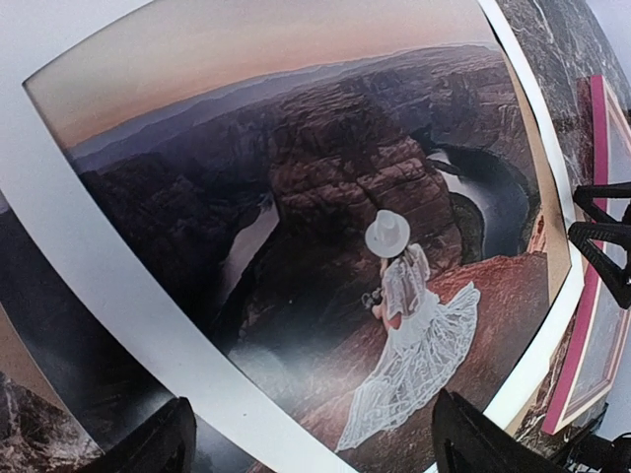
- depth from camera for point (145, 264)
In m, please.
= 0.106
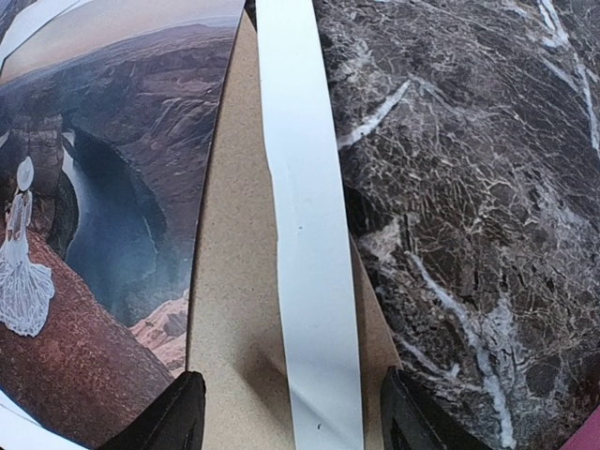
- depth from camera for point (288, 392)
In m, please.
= 0.105
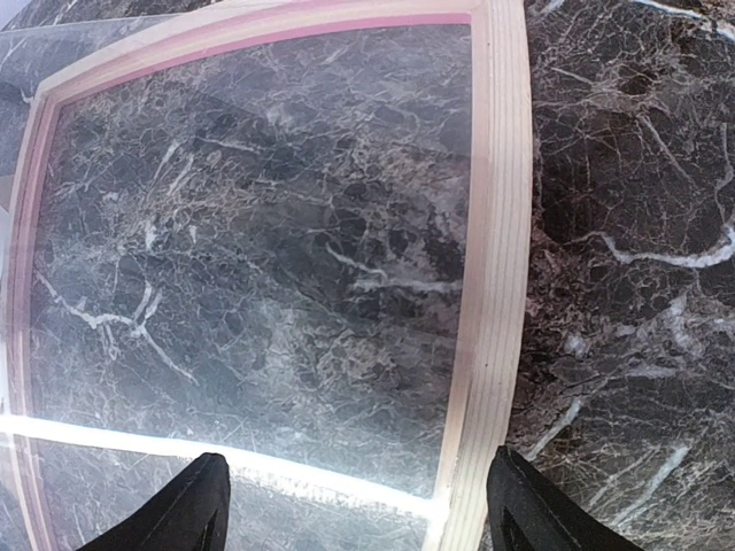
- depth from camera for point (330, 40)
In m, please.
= 0.156
